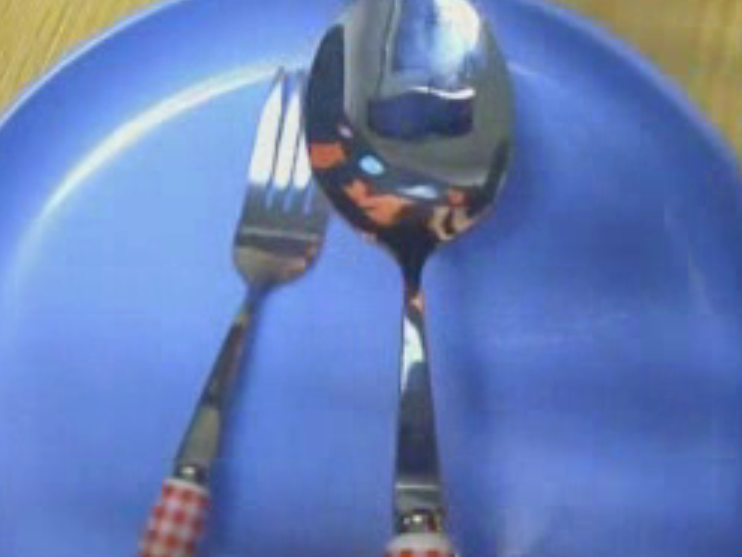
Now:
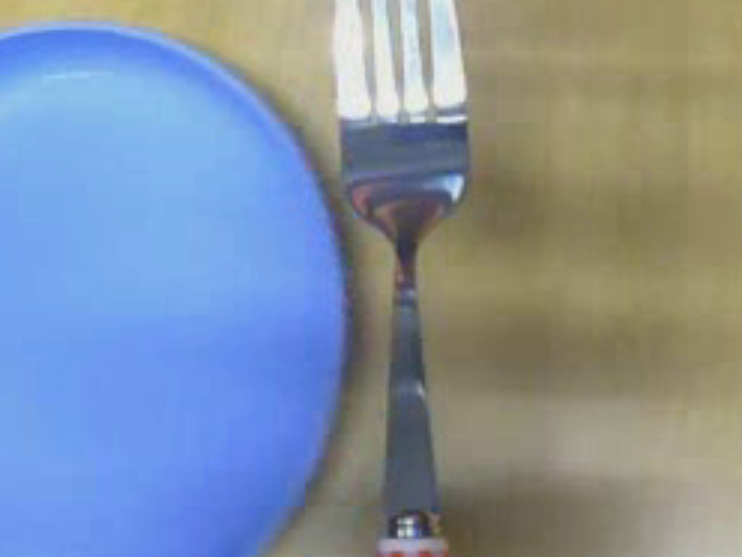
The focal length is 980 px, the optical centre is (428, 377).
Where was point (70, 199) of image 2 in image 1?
hidden
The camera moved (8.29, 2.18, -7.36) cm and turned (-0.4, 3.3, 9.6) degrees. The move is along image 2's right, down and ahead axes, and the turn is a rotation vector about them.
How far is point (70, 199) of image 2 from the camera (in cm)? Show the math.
In image 1: hidden, so can't triangulate
Depth: about 29.7 cm
